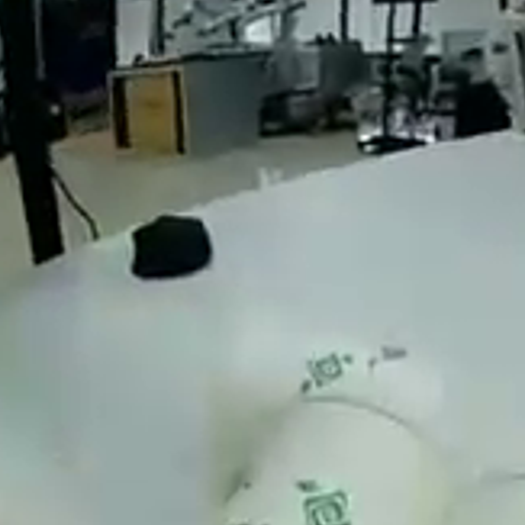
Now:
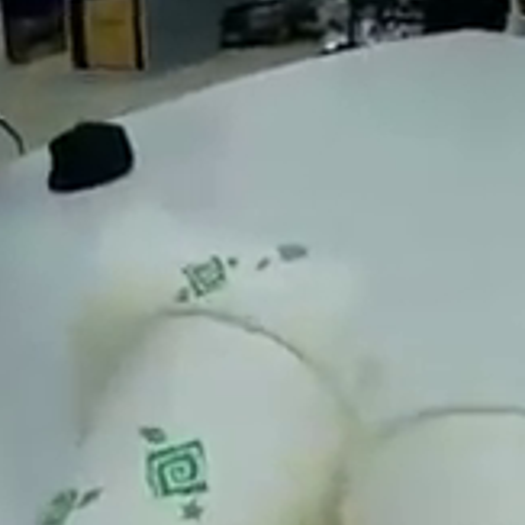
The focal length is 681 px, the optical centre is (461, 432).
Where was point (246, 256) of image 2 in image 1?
[358, 354]
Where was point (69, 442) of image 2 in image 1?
[185, 500]
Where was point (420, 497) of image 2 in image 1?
out of view
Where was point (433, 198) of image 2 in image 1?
[487, 300]
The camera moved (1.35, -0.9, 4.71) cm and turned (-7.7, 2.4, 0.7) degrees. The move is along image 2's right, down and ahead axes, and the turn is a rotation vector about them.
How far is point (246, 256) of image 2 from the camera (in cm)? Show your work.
In image 1: (358, 354)
Lens distortion: too large to triangulate
Depth ≈ 18.7 cm
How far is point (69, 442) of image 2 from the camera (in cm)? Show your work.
In image 1: (185, 500)
Lens distortion: too large to triangulate
Depth ≈ 20.9 cm
